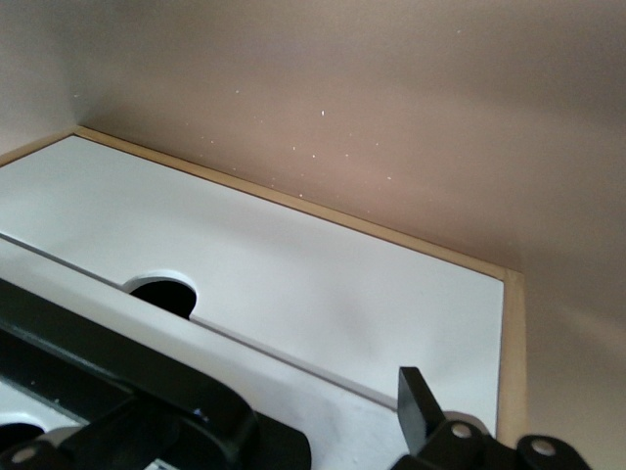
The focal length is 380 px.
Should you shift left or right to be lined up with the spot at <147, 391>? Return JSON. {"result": "left"}
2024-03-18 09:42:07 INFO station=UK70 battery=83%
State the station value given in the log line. The station value is UK70.
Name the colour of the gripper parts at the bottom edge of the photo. Black
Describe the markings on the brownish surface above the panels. Small scattered white specks
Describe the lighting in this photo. The lighting is rather dim and uneven, with shadows towards the corners.
